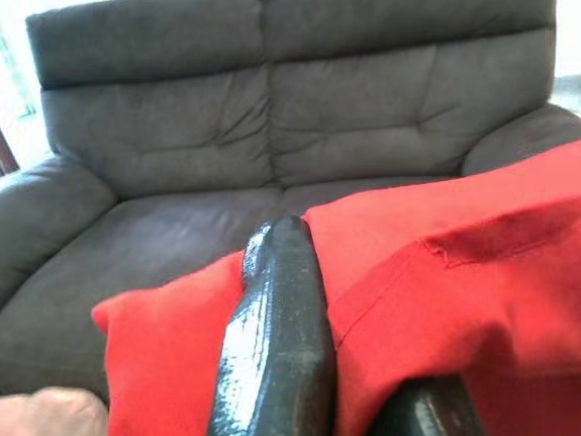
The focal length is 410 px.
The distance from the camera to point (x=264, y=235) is 91mm.
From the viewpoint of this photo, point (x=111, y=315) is 96mm away.
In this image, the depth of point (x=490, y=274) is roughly 63mm.
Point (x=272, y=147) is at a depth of 1029mm.
